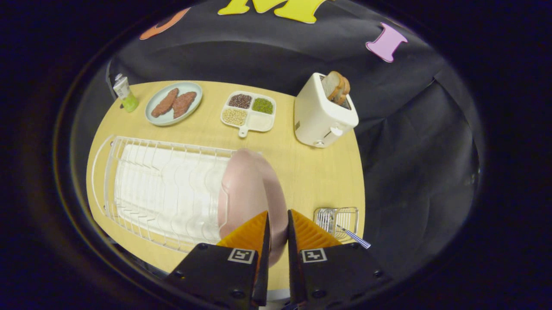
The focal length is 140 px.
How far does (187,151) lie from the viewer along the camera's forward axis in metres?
0.293

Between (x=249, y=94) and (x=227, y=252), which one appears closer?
(x=227, y=252)

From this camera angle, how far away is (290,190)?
1.155 feet

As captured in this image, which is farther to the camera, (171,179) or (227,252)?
(171,179)

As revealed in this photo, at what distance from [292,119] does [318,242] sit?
0.428 metres

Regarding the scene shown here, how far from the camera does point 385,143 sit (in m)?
0.670

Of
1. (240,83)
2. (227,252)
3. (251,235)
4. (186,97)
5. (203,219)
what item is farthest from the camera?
(240,83)

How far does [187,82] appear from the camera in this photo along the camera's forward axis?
1.138 feet

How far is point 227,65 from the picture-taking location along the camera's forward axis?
1.222 feet

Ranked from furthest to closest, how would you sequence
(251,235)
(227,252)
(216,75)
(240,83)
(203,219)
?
(240,83) > (216,75) > (203,219) > (251,235) > (227,252)

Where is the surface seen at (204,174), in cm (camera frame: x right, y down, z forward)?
(-17.9, 4.2, 29.3)

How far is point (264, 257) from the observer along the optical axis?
65 mm

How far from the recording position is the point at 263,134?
39.4 centimetres

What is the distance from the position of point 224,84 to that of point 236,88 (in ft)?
0.211

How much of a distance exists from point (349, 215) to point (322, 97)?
1.280 feet

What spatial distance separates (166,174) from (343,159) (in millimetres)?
539

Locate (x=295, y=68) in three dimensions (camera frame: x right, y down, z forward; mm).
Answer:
(57, -388, 410)

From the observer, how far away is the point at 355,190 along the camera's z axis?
1.349ft

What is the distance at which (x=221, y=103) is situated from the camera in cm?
39.2

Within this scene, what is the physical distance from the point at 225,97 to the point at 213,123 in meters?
0.133

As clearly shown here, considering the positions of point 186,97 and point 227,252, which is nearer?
point 227,252

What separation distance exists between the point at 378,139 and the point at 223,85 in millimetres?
917

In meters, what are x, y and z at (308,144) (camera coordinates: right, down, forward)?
(0.083, -0.048, 0.406)
